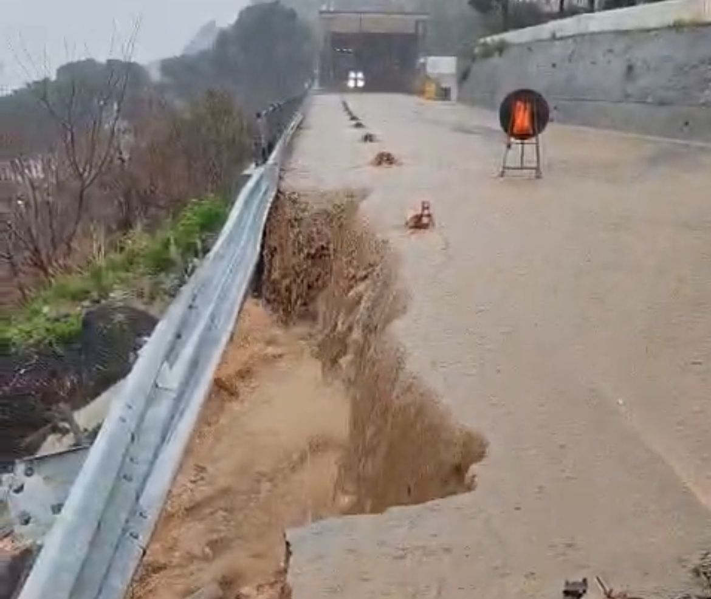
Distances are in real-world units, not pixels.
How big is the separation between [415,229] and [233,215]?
1.73 m

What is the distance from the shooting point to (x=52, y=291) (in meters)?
12.5

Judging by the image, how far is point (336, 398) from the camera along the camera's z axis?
245 inches

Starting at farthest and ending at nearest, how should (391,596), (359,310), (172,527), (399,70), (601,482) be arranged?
(399,70) > (359,310) > (172,527) > (601,482) > (391,596)

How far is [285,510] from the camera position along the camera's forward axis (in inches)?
193

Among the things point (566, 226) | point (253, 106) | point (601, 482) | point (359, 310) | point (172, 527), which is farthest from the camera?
point (253, 106)

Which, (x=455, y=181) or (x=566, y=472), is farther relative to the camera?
(x=455, y=181)

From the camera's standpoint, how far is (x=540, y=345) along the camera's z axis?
530 cm

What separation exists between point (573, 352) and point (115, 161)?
17.5 m

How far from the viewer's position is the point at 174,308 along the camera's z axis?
5285 mm

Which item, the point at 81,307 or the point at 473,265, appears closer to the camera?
the point at 473,265

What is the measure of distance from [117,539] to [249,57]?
53.3 m

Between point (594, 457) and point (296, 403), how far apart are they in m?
2.85

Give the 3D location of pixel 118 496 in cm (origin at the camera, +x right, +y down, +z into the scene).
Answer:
(-93, 77, 351)

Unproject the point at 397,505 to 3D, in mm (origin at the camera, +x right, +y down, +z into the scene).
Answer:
(200, 972, 4238)

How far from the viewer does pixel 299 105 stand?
22.5 metres

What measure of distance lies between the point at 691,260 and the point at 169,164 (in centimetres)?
1582

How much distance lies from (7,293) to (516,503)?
50.1 feet

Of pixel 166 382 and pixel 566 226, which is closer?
pixel 166 382

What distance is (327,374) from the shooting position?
6695 millimetres

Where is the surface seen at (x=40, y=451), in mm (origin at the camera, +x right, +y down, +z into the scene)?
(-2796, 1345, 7957)

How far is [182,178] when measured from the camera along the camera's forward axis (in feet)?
67.6

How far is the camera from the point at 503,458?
399cm
